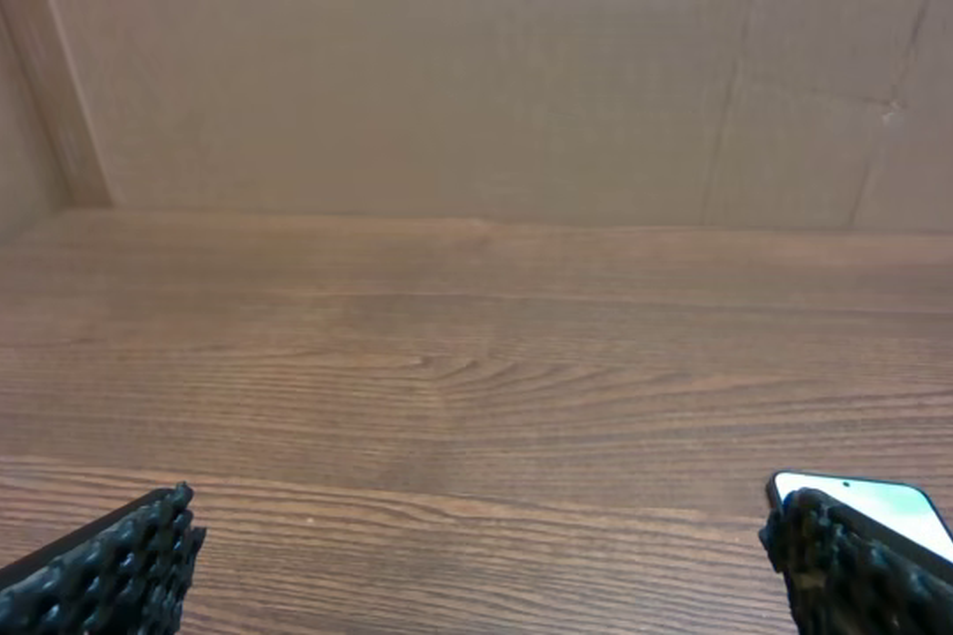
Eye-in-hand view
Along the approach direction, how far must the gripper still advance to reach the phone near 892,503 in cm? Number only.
14.5
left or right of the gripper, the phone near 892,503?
right
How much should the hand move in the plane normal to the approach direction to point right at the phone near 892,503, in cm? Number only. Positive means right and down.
21.4, 13.7
